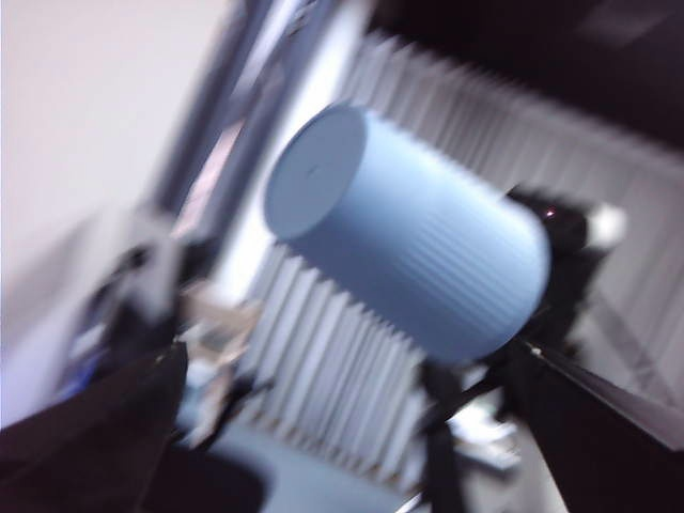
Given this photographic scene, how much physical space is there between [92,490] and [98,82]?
1202 mm

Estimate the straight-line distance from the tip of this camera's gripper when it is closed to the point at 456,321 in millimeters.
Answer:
166

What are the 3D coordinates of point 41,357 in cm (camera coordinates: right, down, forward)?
(-81.4, 26.5, 128.6)

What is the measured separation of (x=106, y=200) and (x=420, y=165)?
121.4cm

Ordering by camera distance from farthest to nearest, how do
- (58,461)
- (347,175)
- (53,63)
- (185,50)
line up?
(185,50) > (53,63) > (347,175) > (58,461)

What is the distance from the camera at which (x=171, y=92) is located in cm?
141.8

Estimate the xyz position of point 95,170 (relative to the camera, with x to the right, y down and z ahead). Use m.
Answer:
(-0.619, -0.211, 1.188)

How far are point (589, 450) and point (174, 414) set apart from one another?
9.5cm

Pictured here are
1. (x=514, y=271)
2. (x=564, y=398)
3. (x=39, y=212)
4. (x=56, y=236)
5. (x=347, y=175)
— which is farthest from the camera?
(x=56, y=236)

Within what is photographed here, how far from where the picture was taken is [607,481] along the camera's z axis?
0.305 ft

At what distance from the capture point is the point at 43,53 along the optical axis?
906 mm

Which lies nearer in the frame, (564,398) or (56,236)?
(564,398)

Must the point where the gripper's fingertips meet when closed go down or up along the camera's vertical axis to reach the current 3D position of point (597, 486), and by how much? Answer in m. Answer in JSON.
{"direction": "down", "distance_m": 0.018}

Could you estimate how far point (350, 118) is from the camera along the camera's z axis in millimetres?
280

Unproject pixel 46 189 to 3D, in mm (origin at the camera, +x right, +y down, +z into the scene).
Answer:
(-652, -145, 1049)

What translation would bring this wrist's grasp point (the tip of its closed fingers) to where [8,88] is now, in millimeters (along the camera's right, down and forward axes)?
(-606, -327, 727)

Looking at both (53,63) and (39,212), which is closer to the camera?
(53,63)

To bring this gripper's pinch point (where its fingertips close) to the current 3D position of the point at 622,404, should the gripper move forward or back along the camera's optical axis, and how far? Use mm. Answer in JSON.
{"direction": "back", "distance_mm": 40}

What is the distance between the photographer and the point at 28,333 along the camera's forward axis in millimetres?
1193

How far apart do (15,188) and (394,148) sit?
0.978m

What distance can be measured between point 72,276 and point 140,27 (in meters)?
0.649

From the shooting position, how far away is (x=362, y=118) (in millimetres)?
275

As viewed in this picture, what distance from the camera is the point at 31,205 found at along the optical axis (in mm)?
1026

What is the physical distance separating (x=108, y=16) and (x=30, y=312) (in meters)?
0.706

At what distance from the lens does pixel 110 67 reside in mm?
1110

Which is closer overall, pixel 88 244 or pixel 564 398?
pixel 564 398

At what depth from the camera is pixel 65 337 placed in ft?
4.434
